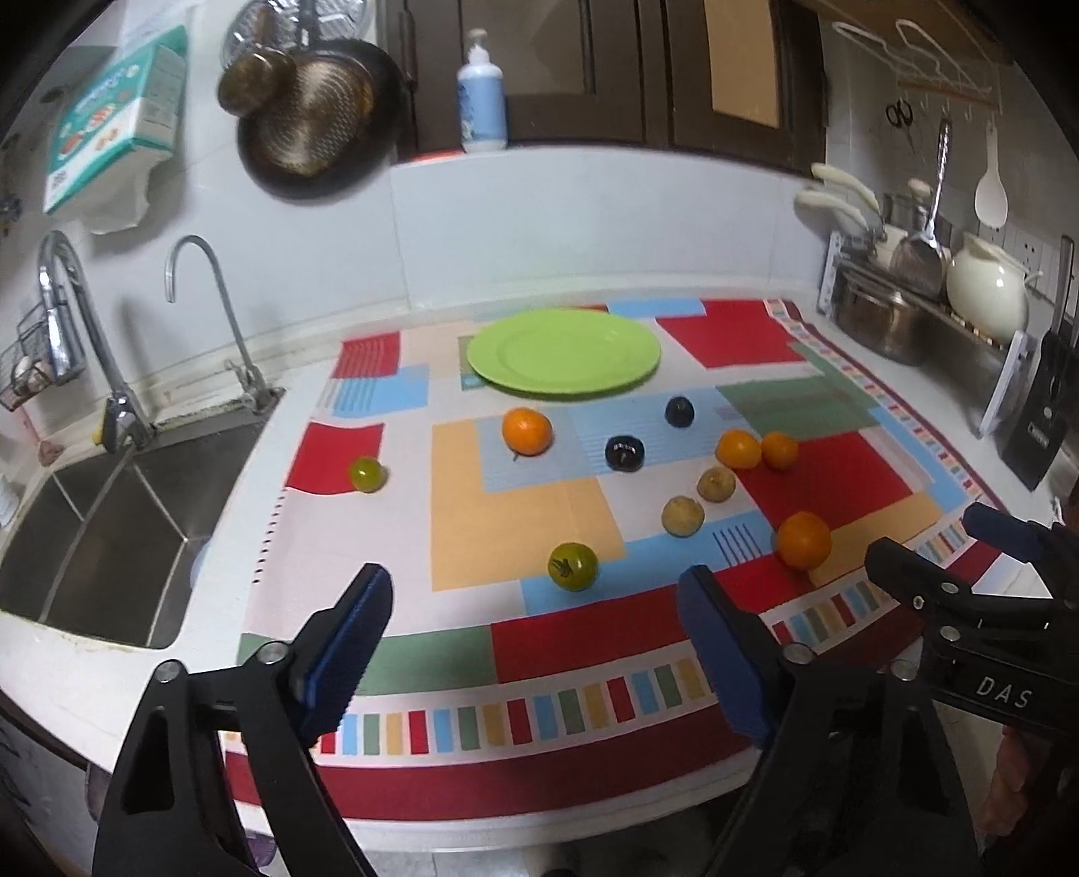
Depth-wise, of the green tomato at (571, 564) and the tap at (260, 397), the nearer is the green tomato.
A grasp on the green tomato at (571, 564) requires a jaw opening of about 2.9 cm.
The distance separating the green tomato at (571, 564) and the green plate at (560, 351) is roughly 30.5 cm.
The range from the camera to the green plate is 47.1 cm.
